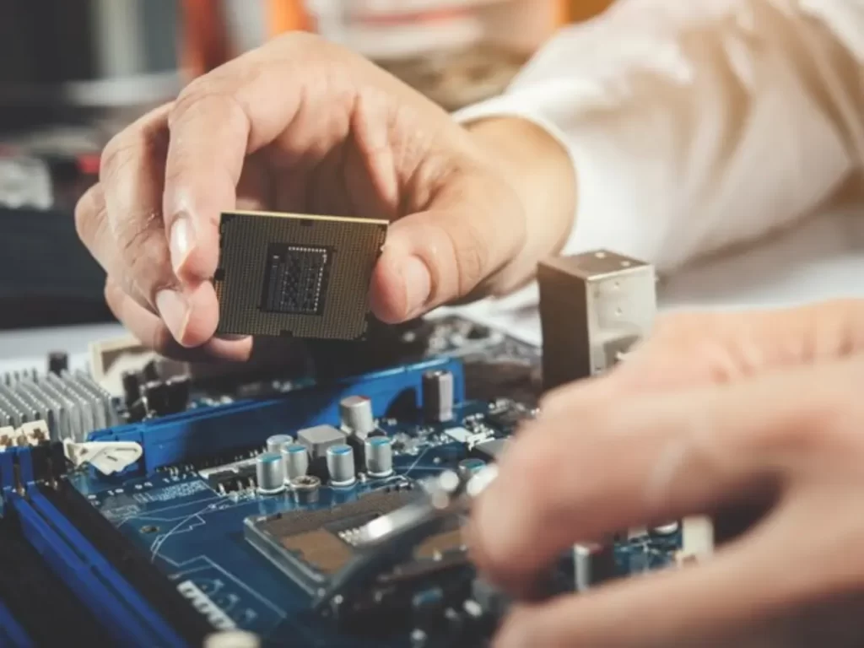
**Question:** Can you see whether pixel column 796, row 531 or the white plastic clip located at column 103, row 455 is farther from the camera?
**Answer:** white plastic clip located at column 103, row 455

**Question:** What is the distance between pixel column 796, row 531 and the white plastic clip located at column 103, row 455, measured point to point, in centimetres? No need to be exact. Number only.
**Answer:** 17

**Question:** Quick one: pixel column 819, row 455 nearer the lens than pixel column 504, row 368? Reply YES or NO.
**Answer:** YES

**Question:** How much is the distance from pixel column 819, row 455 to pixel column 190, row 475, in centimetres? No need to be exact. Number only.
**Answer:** 16

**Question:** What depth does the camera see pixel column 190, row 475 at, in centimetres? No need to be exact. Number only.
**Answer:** 41

